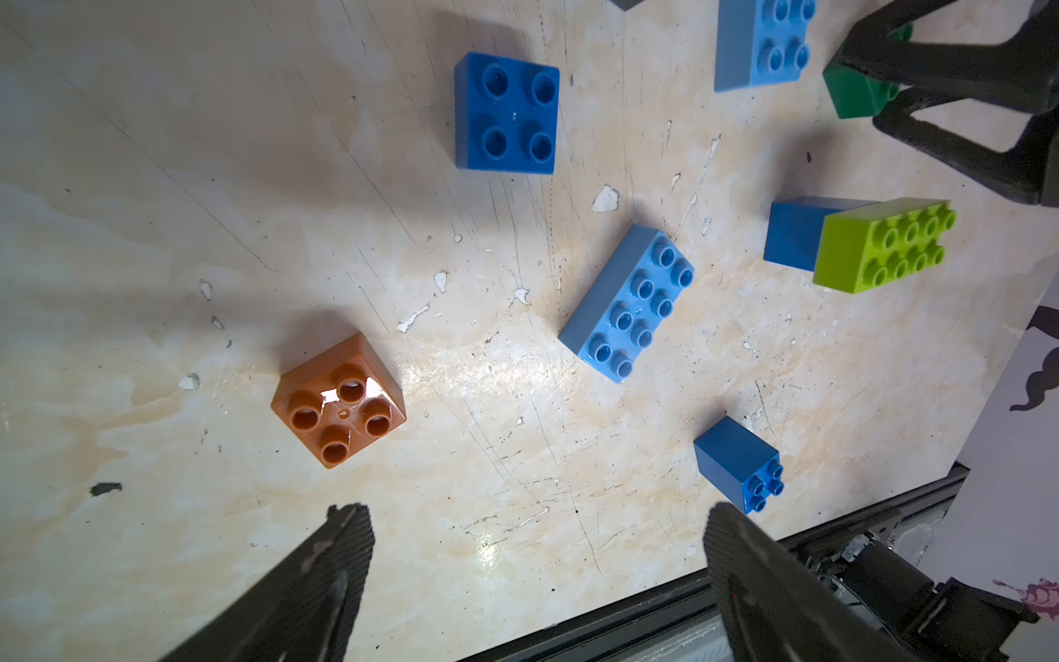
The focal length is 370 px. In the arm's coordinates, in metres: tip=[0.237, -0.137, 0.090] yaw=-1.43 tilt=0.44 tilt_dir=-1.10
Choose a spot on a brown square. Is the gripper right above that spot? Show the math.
Brown square: pixel (340, 401)
Where the gripper would land: (460, 382)
Error right in the picture ≈ -0.045 m
Error up in the picture ≈ 0.012 m (measured in the arm's xy plane; from this camera angle, the point appears below the landing spot)
Picture right, in the arm's axes = (cos(yaw), sin(yaw)) = (cos(-1.43), sin(-1.43)) = (0.140, -0.990)
Picture up, in the arm's axes = (-sin(yaw), cos(yaw)) = (0.990, 0.140)
Move = error right × picture right + error up × picture up = -0.045 × (0.140, -0.990) + 0.012 × (0.990, 0.140) = (0.006, 0.046) m
New position = tip + move = (0.237, -0.137) + (0.006, 0.046) = (0.243, -0.091) m
Length of the move = √(0.006² + 0.046²) = 0.046 m
Lined up (within 0.02 m)? 0.046 ≥ 0.02, so no
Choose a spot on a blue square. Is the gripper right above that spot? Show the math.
Blue square: pixel (505, 90)
Where the gripper would land: (460, 382)
Error right in the picture ≈ 0.015 m
Error up in the picture ≈ 0.103 m
Picture right, in the arm's axes = (cos(yaw), sin(yaw)) = (cos(-1.43), sin(-1.43)) = (0.140, -0.990)
Picture up, in the arm's axes = (-sin(yaw), cos(yaw)) = (0.990, 0.140)
Move = error right × picture right + error up × picture up = 0.015 × (0.140, -0.990) + 0.103 × (0.990, 0.140) = (0.104, 0.000) m
New position = tip + move = (0.237, -0.137) + (0.104, 0.000) = (0.341, -0.137) m
Length of the move = √(0.104² + 0.000²) = 0.104 m
Lined up (within 0.02 m)? 0.104 ≥ 0.02, so no
